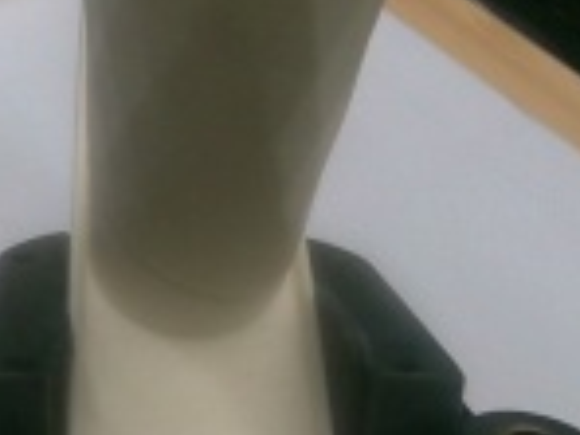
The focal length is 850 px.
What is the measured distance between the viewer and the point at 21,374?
0.074 metres

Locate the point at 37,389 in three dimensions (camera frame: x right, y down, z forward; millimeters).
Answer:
(-23, 16, 74)

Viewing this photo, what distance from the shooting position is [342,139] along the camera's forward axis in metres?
0.358

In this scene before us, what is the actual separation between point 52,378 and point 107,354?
0.012 meters

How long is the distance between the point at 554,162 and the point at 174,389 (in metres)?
0.338

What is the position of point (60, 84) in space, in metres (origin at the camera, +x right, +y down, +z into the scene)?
(-0.088, -0.051, 0.321)

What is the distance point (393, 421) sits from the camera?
0.081m

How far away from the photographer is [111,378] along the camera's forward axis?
0.086 m

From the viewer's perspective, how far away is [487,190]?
0.368m

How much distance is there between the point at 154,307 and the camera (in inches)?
3.64

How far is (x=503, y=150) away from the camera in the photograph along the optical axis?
39.1cm

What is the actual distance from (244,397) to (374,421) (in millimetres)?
14

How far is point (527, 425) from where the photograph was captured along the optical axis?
0.079 m

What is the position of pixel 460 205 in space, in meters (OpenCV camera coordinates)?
(0.063, -0.004, 0.355)

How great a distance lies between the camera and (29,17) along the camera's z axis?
0.341 meters

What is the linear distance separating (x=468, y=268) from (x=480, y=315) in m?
0.022

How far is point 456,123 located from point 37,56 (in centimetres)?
18.2
